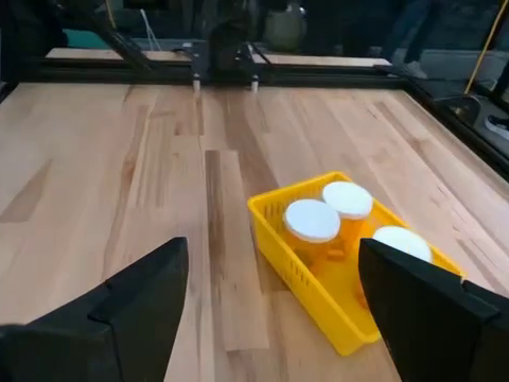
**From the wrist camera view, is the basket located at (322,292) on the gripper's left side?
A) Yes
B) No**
B) No

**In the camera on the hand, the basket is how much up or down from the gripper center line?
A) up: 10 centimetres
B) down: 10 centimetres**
B) down: 10 centimetres

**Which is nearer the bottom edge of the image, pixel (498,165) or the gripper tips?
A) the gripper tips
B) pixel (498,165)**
A) the gripper tips

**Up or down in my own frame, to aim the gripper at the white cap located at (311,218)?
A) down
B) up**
A) down

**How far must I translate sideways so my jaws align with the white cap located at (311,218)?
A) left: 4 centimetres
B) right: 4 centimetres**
B) right: 4 centimetres

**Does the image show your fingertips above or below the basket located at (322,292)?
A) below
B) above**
B) above

